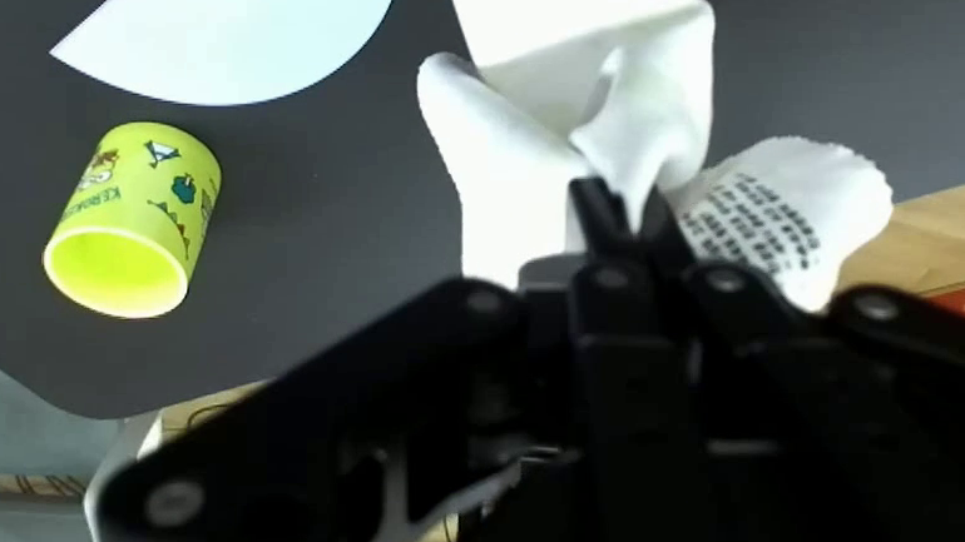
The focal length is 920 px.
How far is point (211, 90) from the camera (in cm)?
58.6
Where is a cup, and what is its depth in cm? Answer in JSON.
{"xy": [132, 224], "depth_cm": 54.4}
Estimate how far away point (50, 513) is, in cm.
166.2
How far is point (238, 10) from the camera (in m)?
0.543
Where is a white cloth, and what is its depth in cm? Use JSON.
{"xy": [617, 134], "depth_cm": 16.4}
